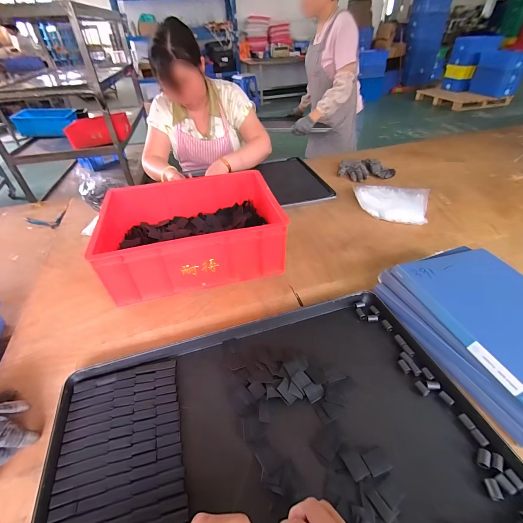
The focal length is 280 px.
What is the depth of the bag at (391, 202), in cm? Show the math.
Edges: (355, 197), (427, 203)
Actual span ≈ 23.3 cm
Span in pixels = √((427 - 355)² + (203 - 197)²) = 72 px
Depth = focal length × actual span / span in pixels = 280 × 23.3 / 72 = 90.6 cm
